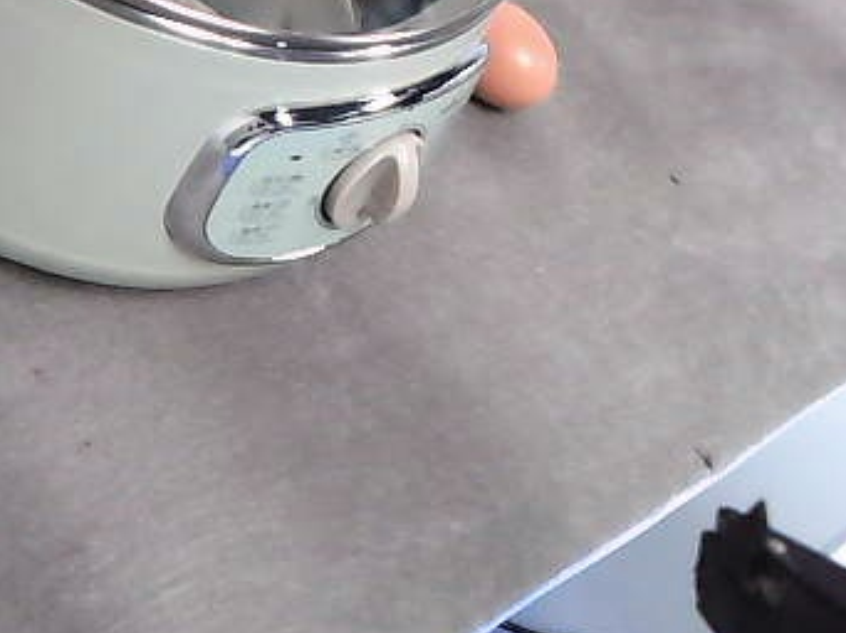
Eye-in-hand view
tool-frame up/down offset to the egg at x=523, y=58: up: 0.2 inches
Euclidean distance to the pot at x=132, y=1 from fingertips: 7.4 inches
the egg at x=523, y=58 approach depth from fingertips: 16.7 inches
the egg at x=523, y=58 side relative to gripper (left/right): right
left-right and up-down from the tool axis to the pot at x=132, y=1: left: 1.9 inches, up: 1.9 inches
